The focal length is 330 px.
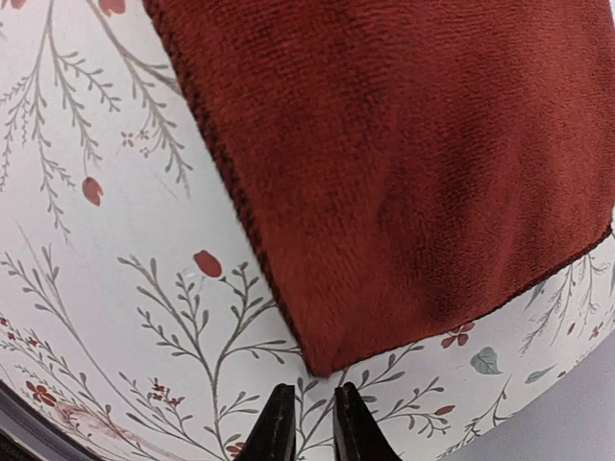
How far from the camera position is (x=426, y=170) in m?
0.079

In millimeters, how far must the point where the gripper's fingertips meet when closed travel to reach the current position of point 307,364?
13

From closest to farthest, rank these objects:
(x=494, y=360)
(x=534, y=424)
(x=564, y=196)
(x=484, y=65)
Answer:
(x=484, y=65) < (x=564, y=196) < (x=494, y=360) < (x=534, y=424)

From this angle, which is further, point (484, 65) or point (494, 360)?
point (494, 360)

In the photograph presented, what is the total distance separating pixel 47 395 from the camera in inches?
3.69

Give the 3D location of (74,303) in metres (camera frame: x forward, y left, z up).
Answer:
(0.081, 0.072, -0.023)

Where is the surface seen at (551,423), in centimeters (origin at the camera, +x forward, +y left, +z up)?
(15.8, -17.0, -13.6)

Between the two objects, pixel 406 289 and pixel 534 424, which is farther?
pixel 534 424

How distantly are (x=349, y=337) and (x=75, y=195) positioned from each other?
8.9 cm

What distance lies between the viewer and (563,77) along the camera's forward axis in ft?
0.244

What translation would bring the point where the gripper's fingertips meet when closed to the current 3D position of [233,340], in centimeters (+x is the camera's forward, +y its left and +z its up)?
(0.1, 2.4, 1.8)

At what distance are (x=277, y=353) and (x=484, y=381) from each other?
0.349 ft

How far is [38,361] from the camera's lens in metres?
0.087

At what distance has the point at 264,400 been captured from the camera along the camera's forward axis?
108 mm

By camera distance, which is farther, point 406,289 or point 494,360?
point 494,360

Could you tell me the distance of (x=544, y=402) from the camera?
0.166 meters

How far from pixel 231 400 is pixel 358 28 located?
0.121 m

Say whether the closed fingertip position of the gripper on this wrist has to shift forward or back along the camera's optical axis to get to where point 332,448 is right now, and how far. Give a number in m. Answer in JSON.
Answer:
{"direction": "forward", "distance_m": 0.037}

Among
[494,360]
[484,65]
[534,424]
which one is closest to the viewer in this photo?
[484,65]

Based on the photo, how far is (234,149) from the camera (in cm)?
7.2

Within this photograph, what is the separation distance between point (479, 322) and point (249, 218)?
9.5cm

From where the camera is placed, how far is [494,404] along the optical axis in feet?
0.476

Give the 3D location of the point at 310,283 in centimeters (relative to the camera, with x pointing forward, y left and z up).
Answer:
(8.8, 0.0, -1.5)

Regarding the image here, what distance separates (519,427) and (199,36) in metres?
0.270

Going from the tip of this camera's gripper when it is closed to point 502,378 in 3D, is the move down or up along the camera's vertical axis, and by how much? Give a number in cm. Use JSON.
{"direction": "down", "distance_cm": 2.4}

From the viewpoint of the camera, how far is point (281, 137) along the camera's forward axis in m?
0.071

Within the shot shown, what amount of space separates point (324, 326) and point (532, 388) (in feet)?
0.518
